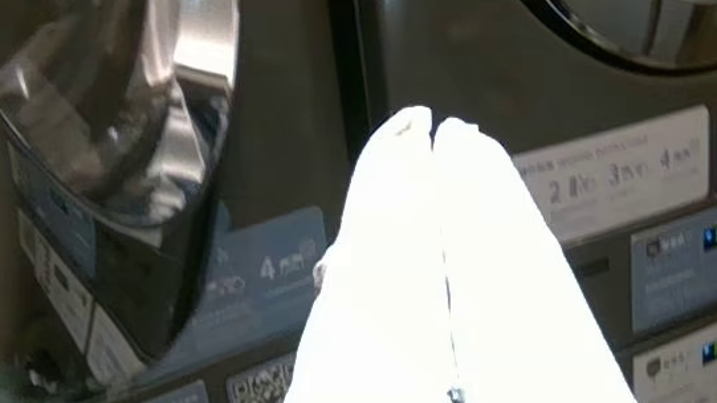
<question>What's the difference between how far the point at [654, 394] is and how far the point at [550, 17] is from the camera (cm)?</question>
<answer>It's 17.2 cm deeper.</answer>
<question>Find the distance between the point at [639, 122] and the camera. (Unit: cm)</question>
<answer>It's 80.8 cm away.</answer>
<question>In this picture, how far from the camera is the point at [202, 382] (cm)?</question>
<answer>Roughly 68.0 cm.</answer>
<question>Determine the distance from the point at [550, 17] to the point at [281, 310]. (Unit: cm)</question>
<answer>Looks like 33.3 cm.</answer>
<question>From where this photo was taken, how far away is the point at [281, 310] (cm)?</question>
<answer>70.8 cm from the camera.</answer>
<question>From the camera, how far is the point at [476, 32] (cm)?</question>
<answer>I'd say 71.6 cm.</answer>
